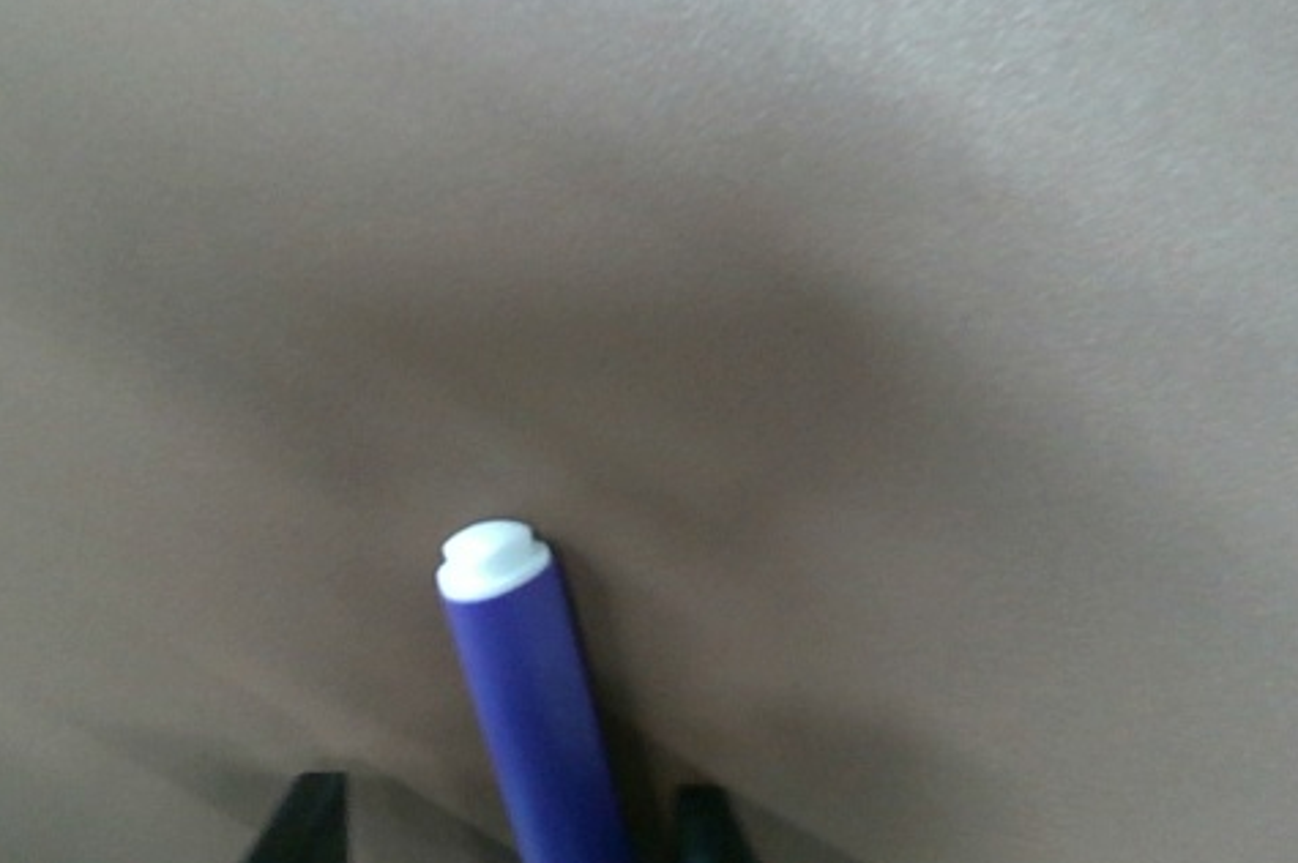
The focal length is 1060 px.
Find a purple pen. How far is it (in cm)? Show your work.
Pixel: (545, 793)
Opposite edges: (509, 818), (617, 788)
Span in the image = sqrt((617 - 509)**2 + (818 - 788)**2) = 112 px
Real span ~ 1.5 cm
Distance from the camera = focal length * real span / span in the image = 1060 * 1.5 / 112 = 14.2 cm
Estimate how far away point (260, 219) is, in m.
0.133
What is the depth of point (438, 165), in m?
0.128
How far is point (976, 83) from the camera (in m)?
0.117
